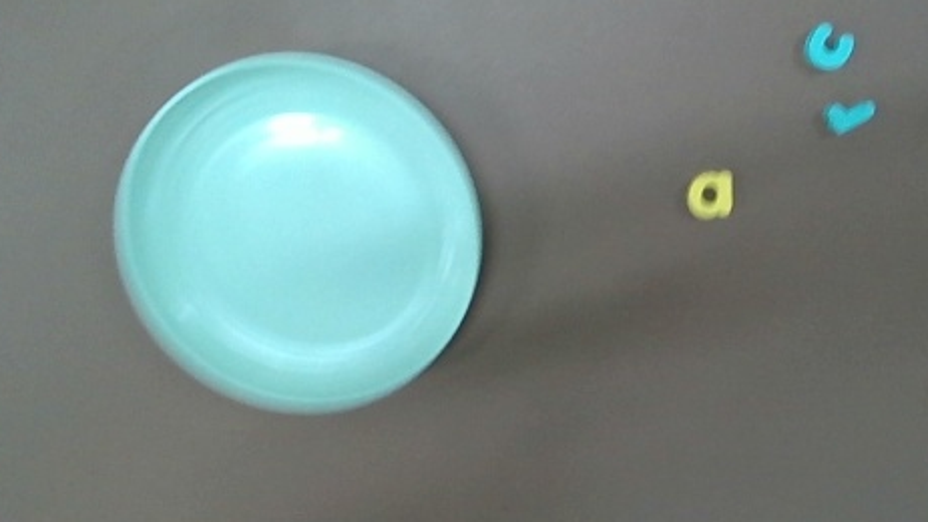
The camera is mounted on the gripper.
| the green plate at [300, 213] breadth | 19.9 cm |
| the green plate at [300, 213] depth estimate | 44.2 cm |
